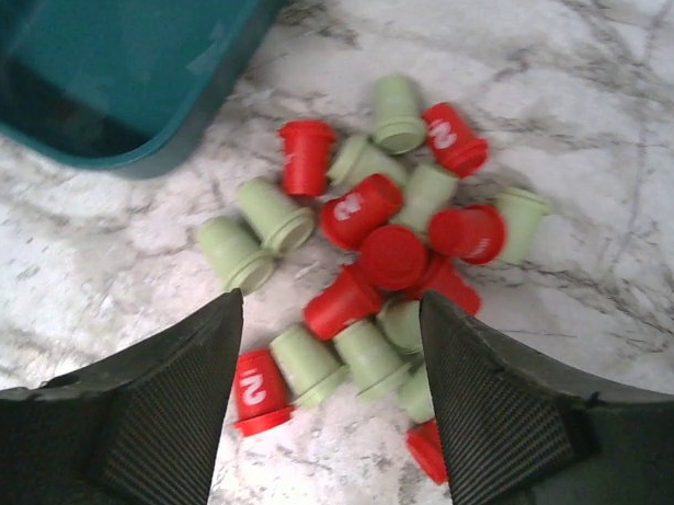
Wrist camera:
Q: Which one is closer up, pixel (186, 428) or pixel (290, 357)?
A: Pixel (186, 428).
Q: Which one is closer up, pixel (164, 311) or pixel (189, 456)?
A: Pixel (189, 456).
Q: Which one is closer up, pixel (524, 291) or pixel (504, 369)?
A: Pixel (504, 369).
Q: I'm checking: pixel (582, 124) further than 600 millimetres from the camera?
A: No.
